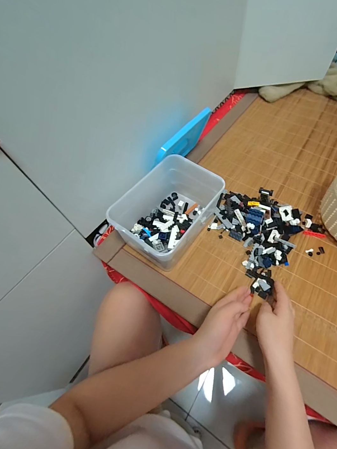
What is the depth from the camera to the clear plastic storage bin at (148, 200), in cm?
46.1
